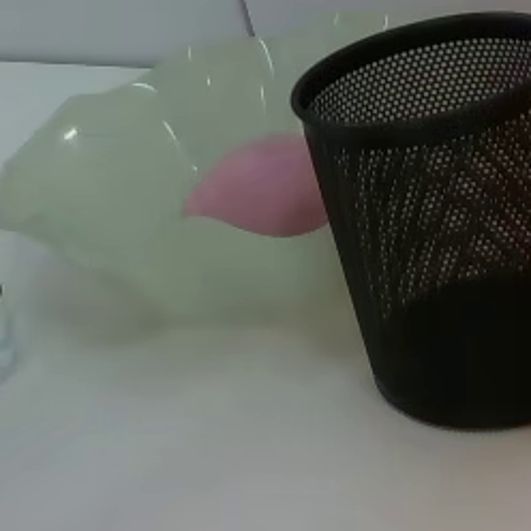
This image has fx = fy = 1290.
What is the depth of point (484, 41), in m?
0.415
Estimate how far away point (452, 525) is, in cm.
35.5
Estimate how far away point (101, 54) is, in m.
0.862
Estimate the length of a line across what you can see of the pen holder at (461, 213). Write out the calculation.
Real span: about 12.9 cm
Opposite edges: (422, 22), (491, 429)
Apparent span = sqrt((491 - 422)^2 + (429 - 22)^2) = 413 px
